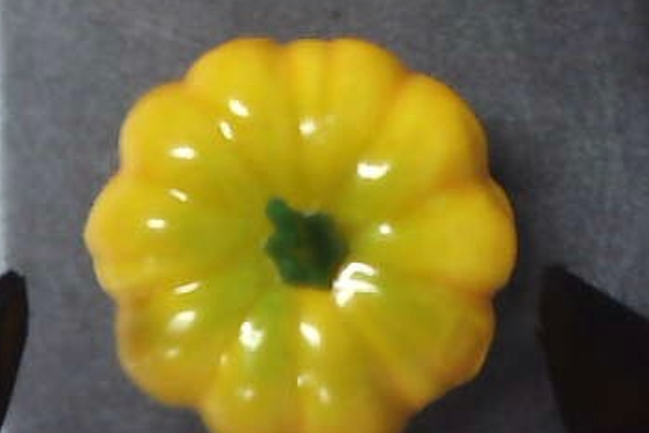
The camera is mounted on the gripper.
Q: How far away from the fingertips is the pumpkin at pixel (304, 245)?
A: 0.4 in
